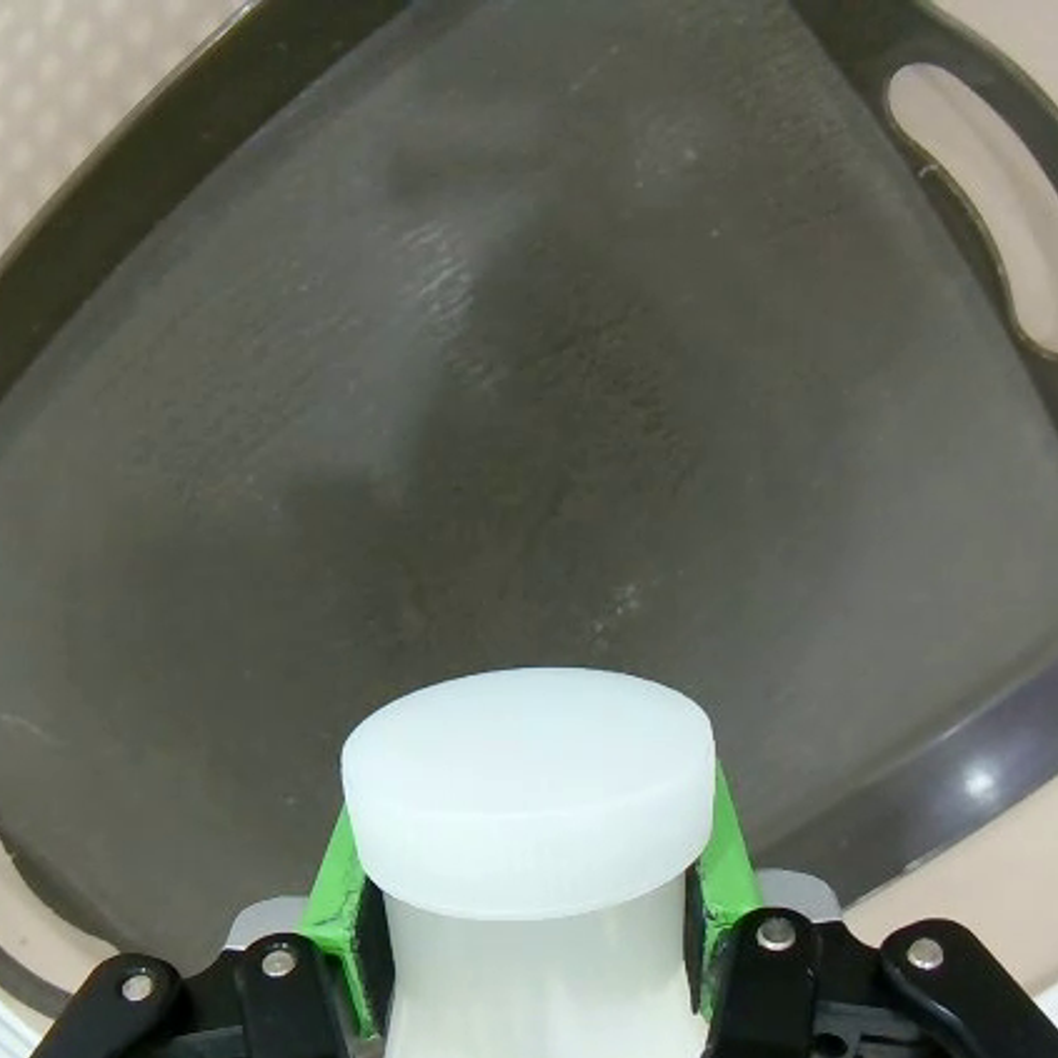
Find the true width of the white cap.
4.8 cm.
